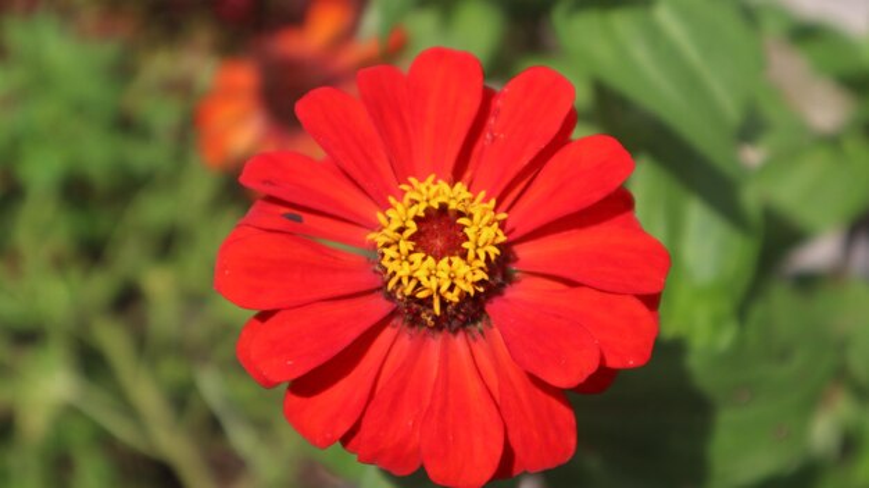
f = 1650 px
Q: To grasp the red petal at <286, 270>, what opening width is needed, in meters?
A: 0.010 m.
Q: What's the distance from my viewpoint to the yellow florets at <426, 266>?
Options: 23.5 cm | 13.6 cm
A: 23.5 cm
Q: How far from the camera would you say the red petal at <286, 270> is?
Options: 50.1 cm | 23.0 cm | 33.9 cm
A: 23.0 cm
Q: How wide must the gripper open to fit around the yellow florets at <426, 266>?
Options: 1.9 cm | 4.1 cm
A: 1.9 cm
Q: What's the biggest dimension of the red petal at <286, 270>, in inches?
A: 0.9 in.
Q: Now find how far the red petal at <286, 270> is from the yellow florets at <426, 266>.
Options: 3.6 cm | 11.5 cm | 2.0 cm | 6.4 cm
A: 2.0 cm
